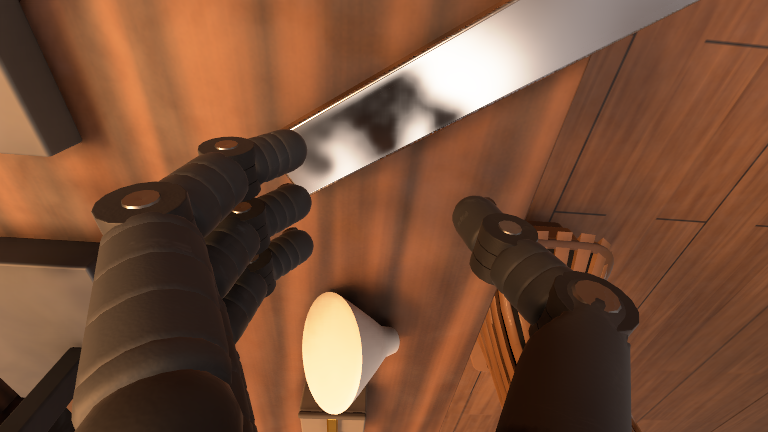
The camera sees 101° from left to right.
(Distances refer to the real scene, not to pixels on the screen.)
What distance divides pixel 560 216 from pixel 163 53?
1.164 meters

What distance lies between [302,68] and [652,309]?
1736 millimetres

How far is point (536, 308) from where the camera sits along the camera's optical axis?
0.093 metres

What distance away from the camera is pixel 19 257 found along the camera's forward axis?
193 millimetres

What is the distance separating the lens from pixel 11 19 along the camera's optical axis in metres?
0.134

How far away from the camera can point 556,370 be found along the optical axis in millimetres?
68

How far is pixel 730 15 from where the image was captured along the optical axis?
0.758 meters

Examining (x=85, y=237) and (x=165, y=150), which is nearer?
(x=165, y=150)

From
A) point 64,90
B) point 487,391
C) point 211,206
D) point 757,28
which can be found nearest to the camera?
point 211,206

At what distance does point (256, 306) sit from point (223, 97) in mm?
108

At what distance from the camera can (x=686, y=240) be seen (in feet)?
3.742

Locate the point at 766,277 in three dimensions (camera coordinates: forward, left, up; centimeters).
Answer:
(124.8, -149.1, -24.0)

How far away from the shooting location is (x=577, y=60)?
5.56 inches

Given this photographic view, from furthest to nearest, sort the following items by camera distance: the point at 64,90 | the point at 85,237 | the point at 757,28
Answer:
the point at 757,28 → the point at 85,237 → the point at 64,90

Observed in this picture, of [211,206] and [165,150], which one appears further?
[165,150]

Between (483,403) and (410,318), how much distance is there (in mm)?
1880

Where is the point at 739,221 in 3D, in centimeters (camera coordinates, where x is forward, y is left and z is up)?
(109.6, -121.7, -1.9)

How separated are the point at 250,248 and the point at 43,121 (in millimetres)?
136

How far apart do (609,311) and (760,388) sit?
2.709m

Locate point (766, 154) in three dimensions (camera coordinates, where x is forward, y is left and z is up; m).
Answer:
(0.958, -1.145, 0.184)

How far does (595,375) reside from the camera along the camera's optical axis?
0.219 feet

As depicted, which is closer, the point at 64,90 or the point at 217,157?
the point at 217,157

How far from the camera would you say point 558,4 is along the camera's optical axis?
0.129 m
